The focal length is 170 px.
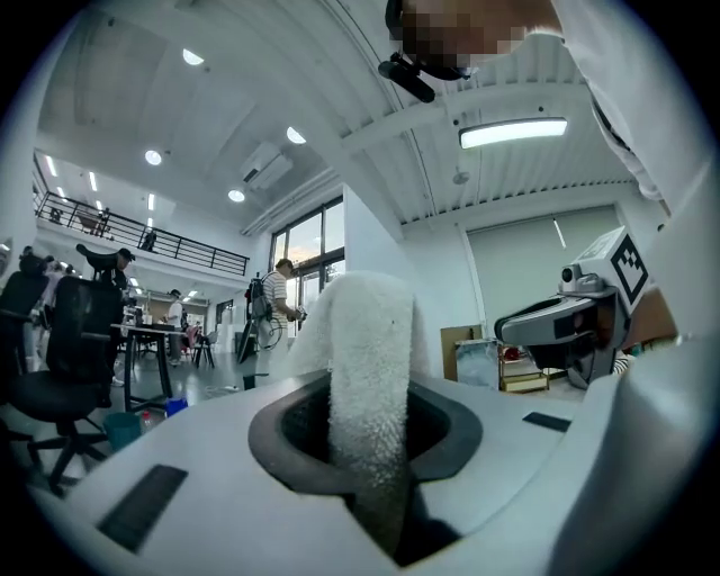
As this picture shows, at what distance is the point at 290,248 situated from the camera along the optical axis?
566.3 centimetres

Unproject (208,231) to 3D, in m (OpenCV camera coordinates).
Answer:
(-5.926, -2.139, 5.149)

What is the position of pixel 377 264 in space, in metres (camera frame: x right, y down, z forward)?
(0.341, -0.428, 3.423)

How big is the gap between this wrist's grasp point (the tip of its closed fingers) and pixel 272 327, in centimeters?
180.7

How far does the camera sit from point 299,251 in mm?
5320

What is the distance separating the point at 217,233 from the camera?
5.470 metres

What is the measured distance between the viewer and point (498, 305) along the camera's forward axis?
2336 millimetres

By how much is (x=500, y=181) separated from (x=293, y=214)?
5853 millimetres

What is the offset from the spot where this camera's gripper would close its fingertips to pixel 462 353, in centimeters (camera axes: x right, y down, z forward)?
(130.3, 82.0, 179.3)

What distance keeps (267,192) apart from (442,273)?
6350 millimetres

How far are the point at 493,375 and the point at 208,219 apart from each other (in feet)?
30.150

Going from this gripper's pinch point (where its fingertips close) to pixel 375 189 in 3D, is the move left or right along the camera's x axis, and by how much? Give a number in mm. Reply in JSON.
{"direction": "right", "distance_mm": 181}

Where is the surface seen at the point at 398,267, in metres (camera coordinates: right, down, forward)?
(0.732, -0.360, 3.199)

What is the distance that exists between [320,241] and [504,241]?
456.1cm

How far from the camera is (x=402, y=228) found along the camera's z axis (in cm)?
318.1

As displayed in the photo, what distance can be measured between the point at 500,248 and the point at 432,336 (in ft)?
6.575

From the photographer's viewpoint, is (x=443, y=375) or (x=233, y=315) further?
(x=233, y=315)

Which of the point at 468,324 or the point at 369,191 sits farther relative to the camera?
the point at 468,324

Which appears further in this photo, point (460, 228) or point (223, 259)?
point (223, 259)

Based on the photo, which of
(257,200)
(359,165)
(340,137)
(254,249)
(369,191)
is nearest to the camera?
(340,137)

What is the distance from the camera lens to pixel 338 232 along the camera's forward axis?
15.265 ft

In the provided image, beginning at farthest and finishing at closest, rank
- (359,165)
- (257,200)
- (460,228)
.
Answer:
(257,200) > (460,228) > (359,165)

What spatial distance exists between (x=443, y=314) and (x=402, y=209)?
6.403 ft

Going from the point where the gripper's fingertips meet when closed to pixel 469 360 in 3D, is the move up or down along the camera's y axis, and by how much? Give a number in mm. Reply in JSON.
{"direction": "down", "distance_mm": 898}

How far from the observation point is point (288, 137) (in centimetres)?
348.1

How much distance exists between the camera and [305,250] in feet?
17.035

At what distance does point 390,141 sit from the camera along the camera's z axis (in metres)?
1.555
